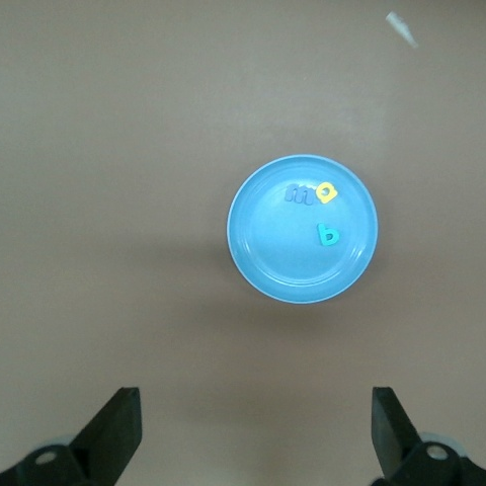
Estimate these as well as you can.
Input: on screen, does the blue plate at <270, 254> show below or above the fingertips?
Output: In the picture, the blue plate at <270, 254> is above the fingertips.
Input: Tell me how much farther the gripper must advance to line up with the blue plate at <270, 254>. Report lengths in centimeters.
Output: About 37.3 cm, forward only.
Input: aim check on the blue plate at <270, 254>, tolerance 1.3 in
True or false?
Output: true
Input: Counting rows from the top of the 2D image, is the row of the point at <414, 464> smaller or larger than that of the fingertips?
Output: The row number is larger for the point at <414, 464>.
